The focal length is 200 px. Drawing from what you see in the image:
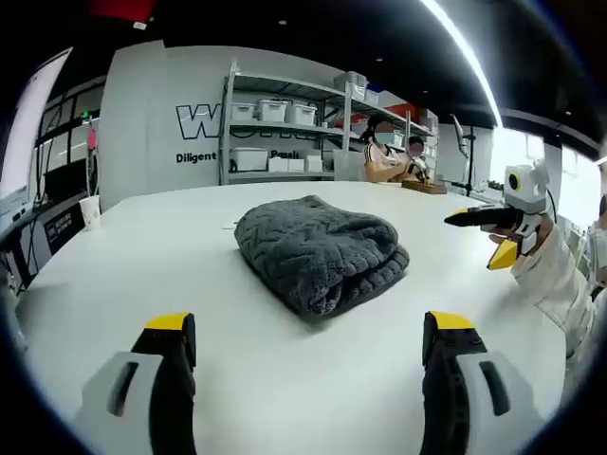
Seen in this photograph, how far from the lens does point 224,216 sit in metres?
0.440

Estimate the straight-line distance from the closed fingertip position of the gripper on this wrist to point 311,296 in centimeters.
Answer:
2.9

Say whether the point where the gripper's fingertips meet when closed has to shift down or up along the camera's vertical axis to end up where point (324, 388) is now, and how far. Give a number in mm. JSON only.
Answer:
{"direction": "down", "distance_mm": 58}

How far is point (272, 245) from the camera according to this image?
202 mm

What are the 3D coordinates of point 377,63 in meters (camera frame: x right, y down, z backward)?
(1.187, -2.746, -2.384)

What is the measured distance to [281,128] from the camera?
2226 mm

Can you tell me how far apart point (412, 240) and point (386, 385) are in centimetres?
31.2

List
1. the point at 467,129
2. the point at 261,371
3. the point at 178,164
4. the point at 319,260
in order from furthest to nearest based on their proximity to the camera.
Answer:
1. the point at 467,129
2. the point at 178,164
3. the point at 319,260
4. the point at 261,371

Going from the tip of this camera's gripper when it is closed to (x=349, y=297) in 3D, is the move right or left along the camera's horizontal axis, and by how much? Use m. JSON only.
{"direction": "right", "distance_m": 0.043}

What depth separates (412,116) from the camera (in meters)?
4.052

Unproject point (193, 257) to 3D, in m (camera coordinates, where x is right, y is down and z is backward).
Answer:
(-0.167, 0.044, -0.256)

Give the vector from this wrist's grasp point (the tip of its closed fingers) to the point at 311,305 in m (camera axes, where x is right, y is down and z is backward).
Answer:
(0.006, 0.012, -0.027)

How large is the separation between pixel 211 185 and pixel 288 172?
1030 millimetres

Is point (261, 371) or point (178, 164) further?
point (178, 164)

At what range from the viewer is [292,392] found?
3.86 inches

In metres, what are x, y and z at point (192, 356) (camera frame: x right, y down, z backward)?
(-0.055, 0.061, -0.068)

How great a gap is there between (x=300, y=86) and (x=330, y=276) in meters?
2.609

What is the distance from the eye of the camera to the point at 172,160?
1.972m

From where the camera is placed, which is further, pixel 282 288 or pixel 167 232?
pixel 167 232

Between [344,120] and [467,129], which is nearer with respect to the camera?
[344,120]

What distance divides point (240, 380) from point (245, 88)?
2770 mm

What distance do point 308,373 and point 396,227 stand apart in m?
0.384

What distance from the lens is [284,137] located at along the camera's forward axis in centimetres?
268.7

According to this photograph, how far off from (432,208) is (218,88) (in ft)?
8.921

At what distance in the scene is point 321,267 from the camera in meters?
0.164

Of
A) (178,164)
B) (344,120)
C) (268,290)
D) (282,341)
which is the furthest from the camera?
(344,120)

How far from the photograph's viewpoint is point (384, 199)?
75.8cm
